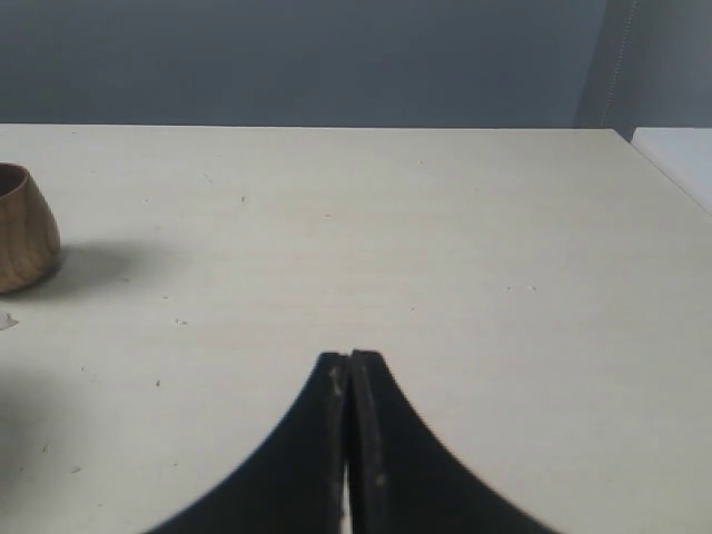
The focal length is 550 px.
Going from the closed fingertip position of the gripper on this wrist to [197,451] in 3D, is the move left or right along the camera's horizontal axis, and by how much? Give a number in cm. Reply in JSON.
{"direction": "left", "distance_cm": 8.5}

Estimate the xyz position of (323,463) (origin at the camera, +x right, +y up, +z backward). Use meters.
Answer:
(-0.004, -0.030, -0.075)

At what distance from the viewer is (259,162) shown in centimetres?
59.0

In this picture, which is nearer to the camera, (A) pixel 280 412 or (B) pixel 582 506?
(B) pixel 582 506

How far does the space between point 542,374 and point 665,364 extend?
3.31 inches

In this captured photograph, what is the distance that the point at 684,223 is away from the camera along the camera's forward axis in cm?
50.6

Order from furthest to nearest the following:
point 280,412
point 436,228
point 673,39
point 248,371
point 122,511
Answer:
point 673,39
point 436,228
point 248,371
point 280,412
point 122,511

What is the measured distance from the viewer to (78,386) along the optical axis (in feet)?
1.102

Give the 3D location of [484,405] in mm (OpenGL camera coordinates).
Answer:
(78, -97, -331)

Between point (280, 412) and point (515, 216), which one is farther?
point (515, 216)

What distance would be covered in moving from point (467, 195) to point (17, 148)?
19.18 inches

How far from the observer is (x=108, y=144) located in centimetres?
61.8

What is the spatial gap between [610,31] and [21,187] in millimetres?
784

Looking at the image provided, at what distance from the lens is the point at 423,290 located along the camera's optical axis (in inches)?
16.46

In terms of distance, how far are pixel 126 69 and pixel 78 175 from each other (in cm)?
29.1

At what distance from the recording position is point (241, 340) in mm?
370

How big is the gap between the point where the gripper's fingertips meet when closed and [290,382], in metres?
0.231

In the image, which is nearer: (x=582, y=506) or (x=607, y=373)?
(x=582, y=506)

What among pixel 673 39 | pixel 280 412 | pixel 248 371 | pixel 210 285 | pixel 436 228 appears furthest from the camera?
pixel 673 39

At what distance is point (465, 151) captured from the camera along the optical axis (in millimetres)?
625

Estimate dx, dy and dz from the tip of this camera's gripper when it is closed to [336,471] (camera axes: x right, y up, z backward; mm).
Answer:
(-2, 2, 46)

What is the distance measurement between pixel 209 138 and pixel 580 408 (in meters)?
0.485

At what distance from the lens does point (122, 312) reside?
39.1cm

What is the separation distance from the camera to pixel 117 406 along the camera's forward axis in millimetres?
324

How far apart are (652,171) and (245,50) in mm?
546

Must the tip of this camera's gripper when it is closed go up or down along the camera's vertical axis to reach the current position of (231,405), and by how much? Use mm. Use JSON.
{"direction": "down", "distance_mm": 64}

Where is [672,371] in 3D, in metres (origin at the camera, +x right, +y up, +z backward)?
(0.206, -0.082, -0.358)
